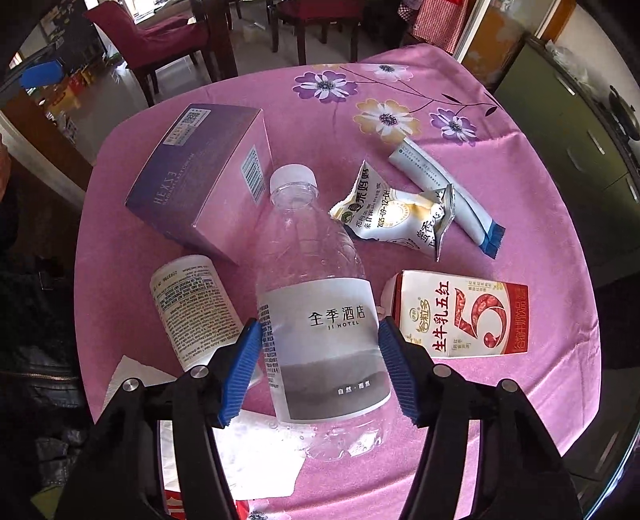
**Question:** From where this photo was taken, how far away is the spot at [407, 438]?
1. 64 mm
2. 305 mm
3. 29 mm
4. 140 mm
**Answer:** 4. 140 mm

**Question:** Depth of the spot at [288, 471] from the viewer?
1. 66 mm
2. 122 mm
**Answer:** 2. 122 mm

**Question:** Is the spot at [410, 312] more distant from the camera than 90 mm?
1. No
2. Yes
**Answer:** 2. Yes

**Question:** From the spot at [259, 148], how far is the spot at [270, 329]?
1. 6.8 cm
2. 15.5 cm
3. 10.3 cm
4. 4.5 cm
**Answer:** 3. 10.3 cm

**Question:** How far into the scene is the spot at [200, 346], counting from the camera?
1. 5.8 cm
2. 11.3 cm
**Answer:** 2. 11.3 cm

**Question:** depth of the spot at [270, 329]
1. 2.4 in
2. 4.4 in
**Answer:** 2. 4.4 in

